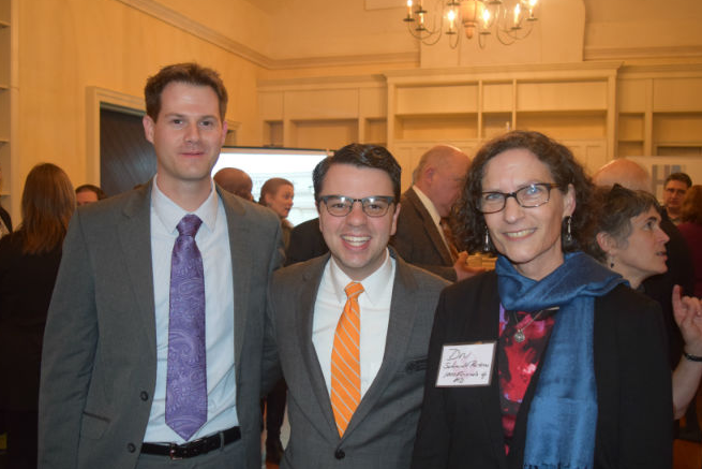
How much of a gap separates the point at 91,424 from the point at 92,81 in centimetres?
464

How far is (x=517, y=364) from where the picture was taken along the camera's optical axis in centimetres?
141

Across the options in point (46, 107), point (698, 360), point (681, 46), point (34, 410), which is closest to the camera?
point (698, 360)

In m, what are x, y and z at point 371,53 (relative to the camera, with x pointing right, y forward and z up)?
(0.29, 8.86, 2.61)

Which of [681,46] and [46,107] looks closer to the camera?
[46,107]

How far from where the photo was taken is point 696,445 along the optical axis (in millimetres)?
4497

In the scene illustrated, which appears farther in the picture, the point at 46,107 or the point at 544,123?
the point at 544,123

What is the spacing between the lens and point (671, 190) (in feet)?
19.3

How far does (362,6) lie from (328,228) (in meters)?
8.02

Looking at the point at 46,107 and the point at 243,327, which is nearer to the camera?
the point at 243,327

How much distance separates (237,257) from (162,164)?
0.34m

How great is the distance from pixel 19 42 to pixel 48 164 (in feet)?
8.26

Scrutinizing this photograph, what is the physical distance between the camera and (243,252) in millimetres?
1743

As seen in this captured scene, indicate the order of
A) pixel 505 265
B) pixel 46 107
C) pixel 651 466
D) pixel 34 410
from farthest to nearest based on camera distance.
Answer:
pixel 46 107
pixel 34 410
pixel 505 265
pixel 651 466

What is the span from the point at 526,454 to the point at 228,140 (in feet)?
24.9

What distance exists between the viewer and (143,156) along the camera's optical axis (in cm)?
642

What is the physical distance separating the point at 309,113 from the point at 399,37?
1.67 metres

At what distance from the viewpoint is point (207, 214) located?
1.75 meters

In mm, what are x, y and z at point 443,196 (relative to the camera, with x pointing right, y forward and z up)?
(550, 3667, 224)

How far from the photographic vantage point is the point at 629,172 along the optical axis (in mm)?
3219

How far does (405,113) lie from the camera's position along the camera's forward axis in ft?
27.6

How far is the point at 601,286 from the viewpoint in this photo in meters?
1.35

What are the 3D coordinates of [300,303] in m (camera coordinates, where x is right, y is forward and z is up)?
(-0.14, 1.67, -0.19)
